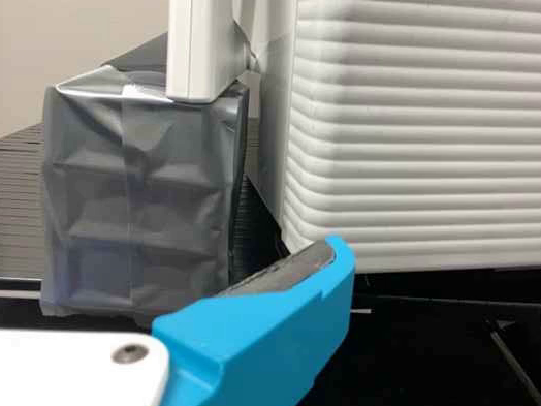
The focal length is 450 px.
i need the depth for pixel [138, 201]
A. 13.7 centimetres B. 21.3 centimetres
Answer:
B
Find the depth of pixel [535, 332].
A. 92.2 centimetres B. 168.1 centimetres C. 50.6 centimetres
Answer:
C
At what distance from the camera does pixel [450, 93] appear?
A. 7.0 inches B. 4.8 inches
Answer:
A
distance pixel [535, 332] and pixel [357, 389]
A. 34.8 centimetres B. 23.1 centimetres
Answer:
B
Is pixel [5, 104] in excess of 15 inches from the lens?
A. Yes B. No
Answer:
A
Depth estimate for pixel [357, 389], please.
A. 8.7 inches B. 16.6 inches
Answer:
B
